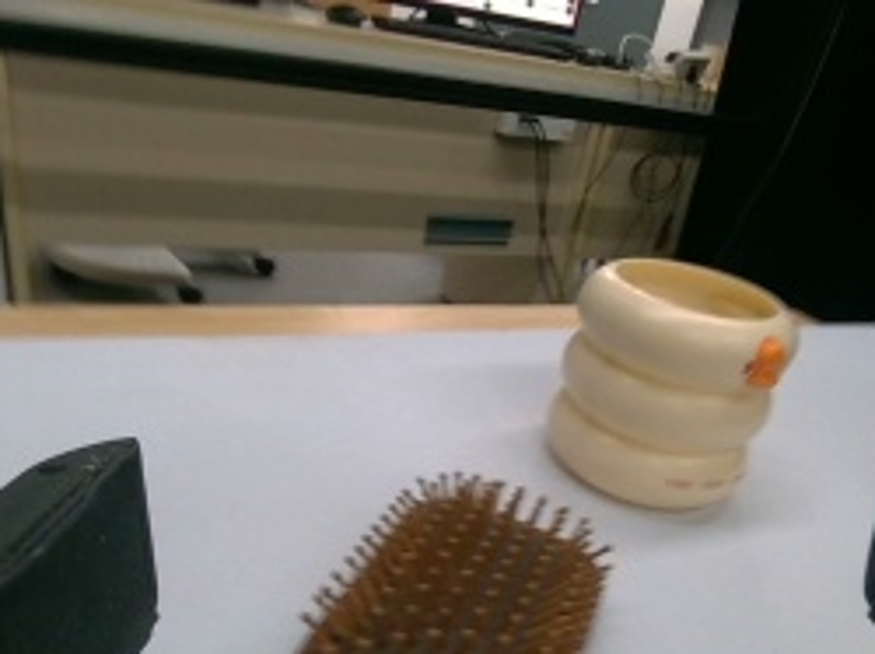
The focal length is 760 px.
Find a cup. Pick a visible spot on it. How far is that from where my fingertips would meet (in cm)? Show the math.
Where the fingertips would meet: pixel (492, 470), depth ≈ 11.4 cm
Cup: pixel (680, 347), depth ≈ 32.5 cm
Forward = object depth − fingertip depth = 32.5 − 11.4 = 21.1 cm
Right of the fingertips ≈ 9.9 cm
Down from the fingertips ≈ -3.9 cm
Total distance = √(forward² + right² + down²) = √(21.1² + 9.9² + (-3.9)²) = 23.6 cm
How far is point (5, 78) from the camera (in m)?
1.196
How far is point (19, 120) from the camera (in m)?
1.235
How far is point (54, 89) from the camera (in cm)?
122.9
